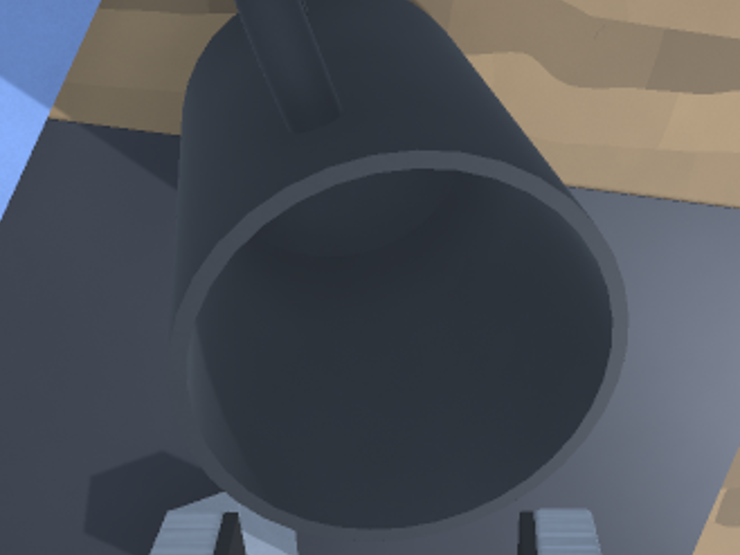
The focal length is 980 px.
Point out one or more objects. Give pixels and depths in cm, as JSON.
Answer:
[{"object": "mug", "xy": [378, 284], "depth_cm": 26.4}]

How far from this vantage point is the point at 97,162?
0.261 m

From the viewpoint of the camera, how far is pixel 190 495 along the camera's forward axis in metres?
0.319

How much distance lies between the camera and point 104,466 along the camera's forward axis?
0.309 m

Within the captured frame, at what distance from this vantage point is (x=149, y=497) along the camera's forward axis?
0.317 meters

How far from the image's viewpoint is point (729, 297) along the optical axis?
0.313m

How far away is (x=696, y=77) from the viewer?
27.3cm

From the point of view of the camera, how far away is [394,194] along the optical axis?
273 mm
